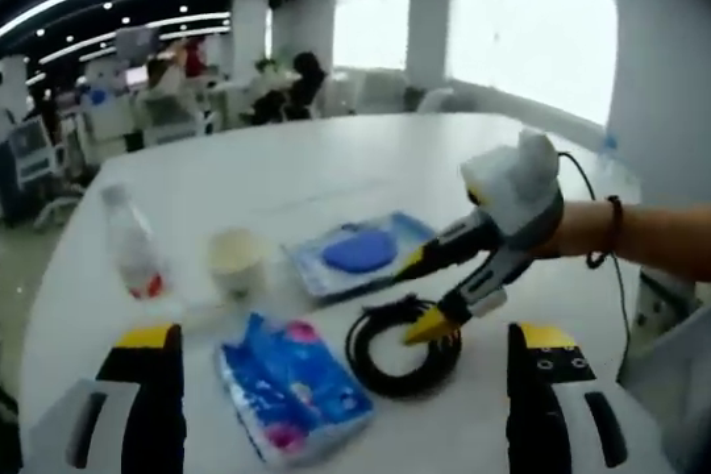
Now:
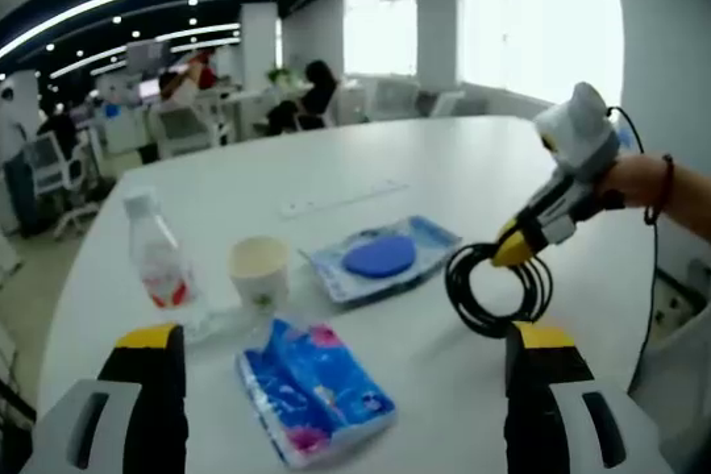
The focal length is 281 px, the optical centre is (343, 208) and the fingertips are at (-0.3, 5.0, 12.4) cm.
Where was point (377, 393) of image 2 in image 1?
[355, 391]
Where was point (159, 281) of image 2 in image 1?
[136, 272]
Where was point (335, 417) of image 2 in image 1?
[312, 415]
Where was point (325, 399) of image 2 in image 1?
[302, 397]
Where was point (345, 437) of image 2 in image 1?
[323, 436]
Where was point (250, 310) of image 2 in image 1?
[227, 303]
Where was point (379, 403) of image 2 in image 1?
[357, 402]
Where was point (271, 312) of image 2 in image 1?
[248, 306]
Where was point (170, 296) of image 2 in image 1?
[146, 288]
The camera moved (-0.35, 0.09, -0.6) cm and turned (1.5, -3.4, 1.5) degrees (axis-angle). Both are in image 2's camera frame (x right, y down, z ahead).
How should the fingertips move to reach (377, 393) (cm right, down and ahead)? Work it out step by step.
Match in image 1: (355, 391)
Lens distortion: too large to triangulate
Depth by eye: about 20.4 cm
Right of the camera: about 3.0 cm
Down from the camera: about 16.1 cm
Offset = (right, down, depth) - fingertips = (3.0, 16.1, 20.4) - (-0.3, 5.0, 12.4) = (3.3, 11.1, 8.0) cm
Would the fingertips close on that exact spot? no
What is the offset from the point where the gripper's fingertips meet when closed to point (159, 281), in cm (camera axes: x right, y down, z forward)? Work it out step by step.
Match in image 1: (136, 272)
Lens distortion: too large to triangulate
Depth by eye: about 20.6 cm
Right of the camera: about -16.4 cm
Down from the camera: about 6.5 cm
Offset = (right, down, depth) - fingertips = (-16.4, 6.5, 20.6) - (-0.3, 5.0, 12.4) = (-16.1, 1.5, 8.2) cm
Would the fingertips close on that exact spot? no
